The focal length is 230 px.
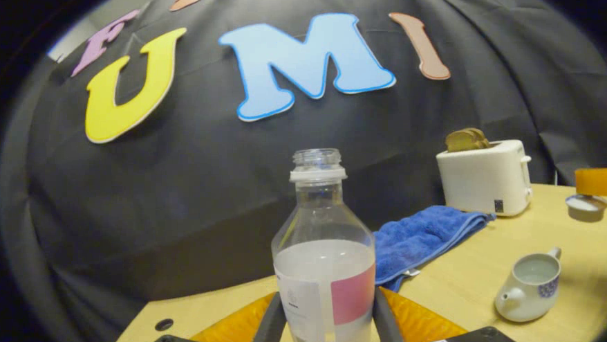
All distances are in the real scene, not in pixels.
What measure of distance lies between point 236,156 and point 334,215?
355 mm

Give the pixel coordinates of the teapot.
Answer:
[529,286]

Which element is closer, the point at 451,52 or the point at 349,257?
the point at 349,257

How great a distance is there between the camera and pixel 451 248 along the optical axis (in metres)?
0.307

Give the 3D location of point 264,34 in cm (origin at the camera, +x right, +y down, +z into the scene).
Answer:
(-10.1, -37.4, 43.3)

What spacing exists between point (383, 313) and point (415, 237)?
0.303 metres

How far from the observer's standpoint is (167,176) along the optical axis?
40.5 cm

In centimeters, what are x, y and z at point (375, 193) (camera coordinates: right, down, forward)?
(15.8, 5.4, 46.4)

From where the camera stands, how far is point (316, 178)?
4.26 inches

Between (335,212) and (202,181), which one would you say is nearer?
(335,212)

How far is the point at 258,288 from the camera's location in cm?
39.8

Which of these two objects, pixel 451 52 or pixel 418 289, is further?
pixel 451 52

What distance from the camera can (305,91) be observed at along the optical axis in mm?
442

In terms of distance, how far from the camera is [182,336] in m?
0.254

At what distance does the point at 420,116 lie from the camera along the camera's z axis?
493mm

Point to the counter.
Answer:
[584,275]

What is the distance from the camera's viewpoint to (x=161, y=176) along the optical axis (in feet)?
1.323

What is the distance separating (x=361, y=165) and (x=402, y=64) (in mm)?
344

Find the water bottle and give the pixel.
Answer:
[325, 268]

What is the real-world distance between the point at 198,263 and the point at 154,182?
0.733ft
